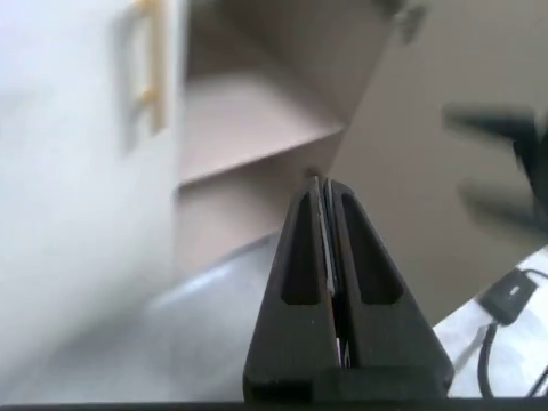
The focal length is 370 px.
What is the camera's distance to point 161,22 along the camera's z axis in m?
0.321

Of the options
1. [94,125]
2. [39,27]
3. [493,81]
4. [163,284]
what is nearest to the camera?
[39,27]

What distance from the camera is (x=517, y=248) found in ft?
1.991

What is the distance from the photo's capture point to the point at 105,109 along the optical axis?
37.9 centimetres

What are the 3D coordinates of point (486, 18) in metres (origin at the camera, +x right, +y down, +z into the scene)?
(0.289, -0.254, 0.487)

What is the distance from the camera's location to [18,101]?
32.1 centimetres

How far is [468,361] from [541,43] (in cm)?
79.0

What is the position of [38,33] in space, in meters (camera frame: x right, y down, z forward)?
(-0.181, -0.132, 0.295)

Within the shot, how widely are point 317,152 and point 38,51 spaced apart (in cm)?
59.3

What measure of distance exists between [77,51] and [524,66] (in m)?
0.531

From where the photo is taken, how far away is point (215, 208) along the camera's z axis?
0.884 meters

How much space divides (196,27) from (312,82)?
0.311 m

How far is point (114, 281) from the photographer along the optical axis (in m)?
0.619

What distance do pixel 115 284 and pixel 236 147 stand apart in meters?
0.303

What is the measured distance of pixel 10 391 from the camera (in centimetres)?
68.3

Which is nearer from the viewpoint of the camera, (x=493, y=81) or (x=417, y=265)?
(x=493, y=81)

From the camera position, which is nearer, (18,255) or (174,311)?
(18,255)

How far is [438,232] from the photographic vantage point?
0.696 metres

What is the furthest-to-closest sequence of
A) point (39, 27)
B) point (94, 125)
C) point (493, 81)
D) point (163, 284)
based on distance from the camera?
point (163, 284), point (493, 81), point (94, 125), point (39, 27)

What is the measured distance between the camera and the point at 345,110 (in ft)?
2.382

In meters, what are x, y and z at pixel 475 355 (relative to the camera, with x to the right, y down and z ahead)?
(0.531, 0.397, 0.941)

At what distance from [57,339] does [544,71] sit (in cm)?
84.9

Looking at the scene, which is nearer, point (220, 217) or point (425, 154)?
point (425, 154)
